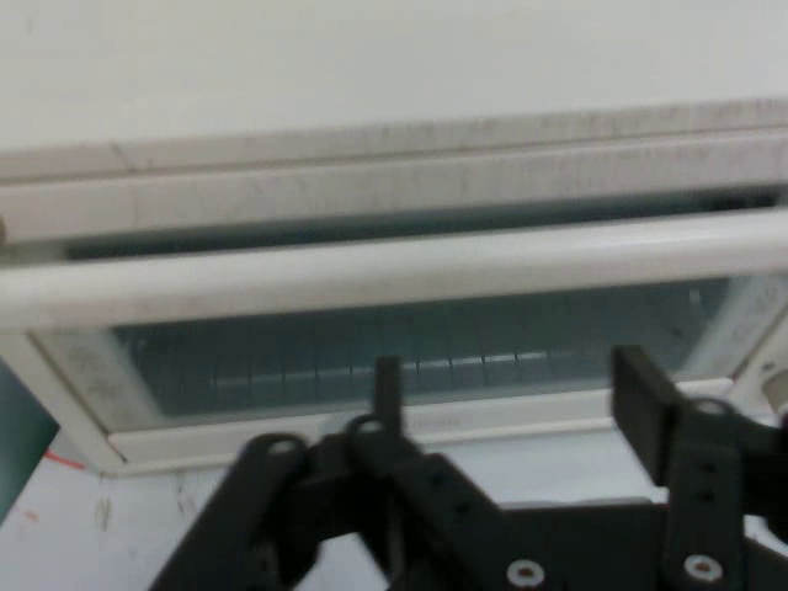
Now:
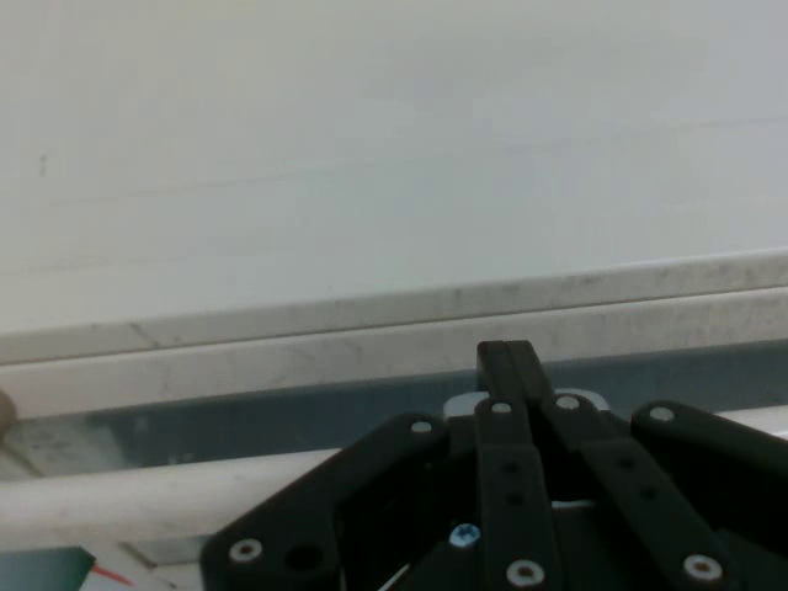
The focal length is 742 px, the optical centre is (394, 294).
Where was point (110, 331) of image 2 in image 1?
[94, 152]
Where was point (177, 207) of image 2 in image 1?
[151, 61]
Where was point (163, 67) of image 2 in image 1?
out of view
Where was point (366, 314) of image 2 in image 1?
[310, 148]
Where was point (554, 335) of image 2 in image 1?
[463, 181]
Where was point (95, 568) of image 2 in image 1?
[49, 458]
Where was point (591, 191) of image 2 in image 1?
[494, 60]
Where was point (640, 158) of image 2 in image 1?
[535, 38]
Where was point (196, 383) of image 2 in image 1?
[164, 211]
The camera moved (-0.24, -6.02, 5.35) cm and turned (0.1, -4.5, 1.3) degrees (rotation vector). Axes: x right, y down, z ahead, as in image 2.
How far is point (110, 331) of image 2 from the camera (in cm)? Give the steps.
In image 1: (94, 152)
Lens distortion: small
Without the rotation = (94, 152) rotated by (-0.1, 4.5, -1.3) degrees = (157, 163)
Shift in y = 163 − 331 = -168 px
Pixels from centre = 163 − 294 = -131 px
Depth = (focal length × move down − pixels from centre × move ahead) ÷ shift = (742 × (-6.02) − (-131) × 5.35) ÷ (-168) = (-4466.84 − (-700.85)) ÷ (-168) = -3765.99 ÷ (-168) = 22.4 cm
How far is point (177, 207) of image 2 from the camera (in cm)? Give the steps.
In image 1: (151, 61)
Lens distortion: small
Without the rotation = (151, 61) rotated by (-0.1, 4.5, -1.3) degrees = (209, 72)
Shift in y = 72 − 207 = -135 px
Pixels from centre = 72 − 294 = -222 px
Depth = (focal length × move down − pixels from centre × move ahead) ÷ shift = (742 × (-6.02) − (-222) × 5.35) ÷ (-135) = (-4466.84 − (-1187.7)) ÷ (-135) = -3279.14 ÷ (-135) = 24.3 cm
